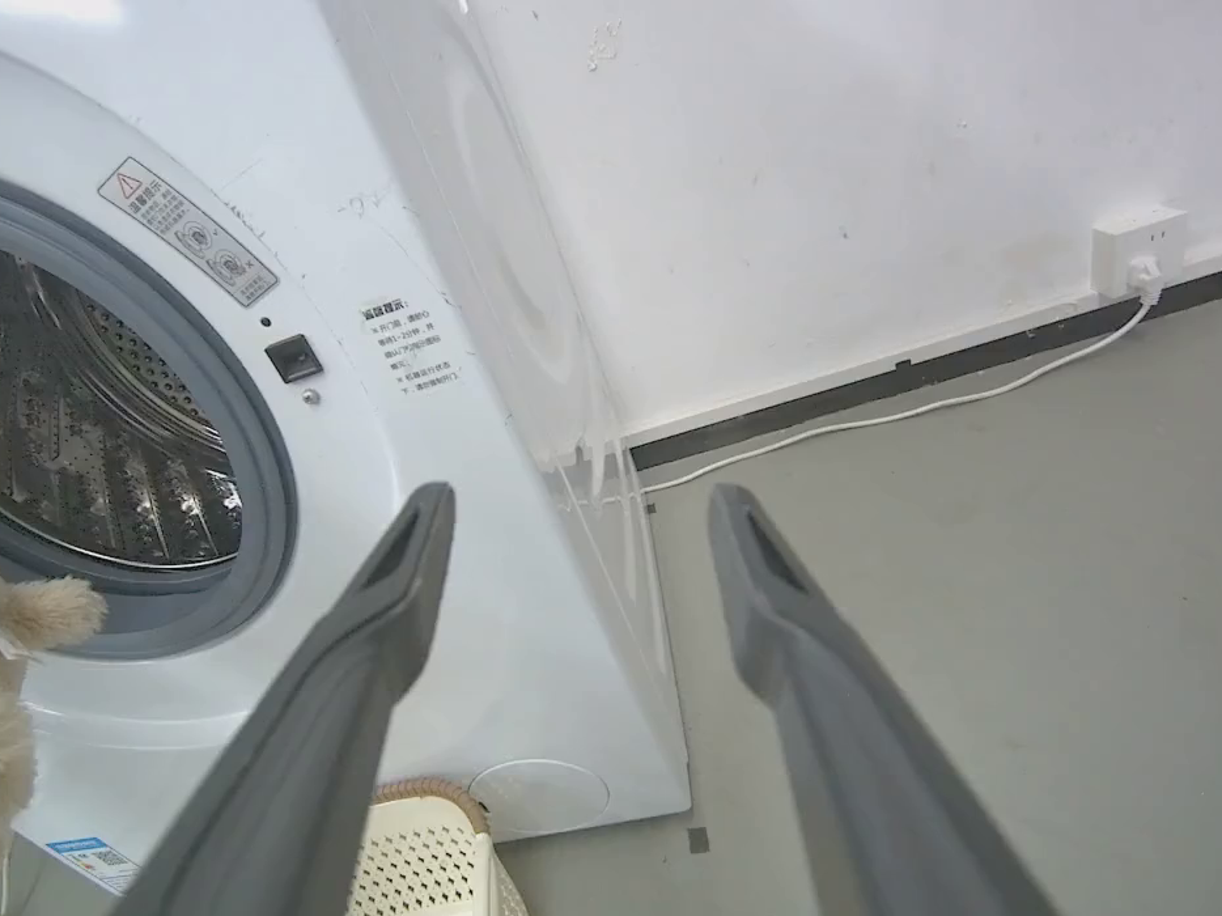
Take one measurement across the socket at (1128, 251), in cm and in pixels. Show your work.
Actual size ≈ 10.7 cm
Edge pixels: (1093, 251), (1184, 251)
Size in pixels = 1184 − 1093 = 91 px
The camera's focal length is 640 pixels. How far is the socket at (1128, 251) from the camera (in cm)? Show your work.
Depth = focal length × actual size ÷ size in pixels = 640 × 10.7 ÷ 91 = 75.3 cm
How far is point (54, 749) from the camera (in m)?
0.493
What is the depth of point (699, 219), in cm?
78.0
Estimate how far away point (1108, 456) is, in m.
0.687
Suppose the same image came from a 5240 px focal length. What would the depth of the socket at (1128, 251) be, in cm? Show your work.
Depth = focal length × actual size ÷ size in pixels = 5240 × 10.7 ÷ 91 = 616.1 cm
